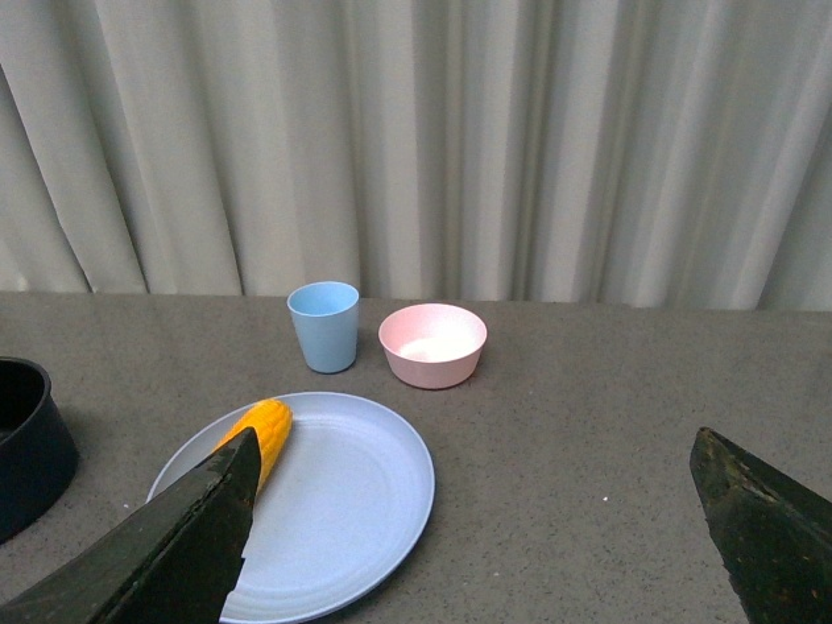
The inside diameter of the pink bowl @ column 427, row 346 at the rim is 12.0 centimetres.
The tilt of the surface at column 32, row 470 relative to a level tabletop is 85°.
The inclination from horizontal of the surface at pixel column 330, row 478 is 1°.
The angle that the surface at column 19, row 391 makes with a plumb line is 6°.
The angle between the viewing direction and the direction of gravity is 61°.
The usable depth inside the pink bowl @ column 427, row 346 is 3.9 centimetres.
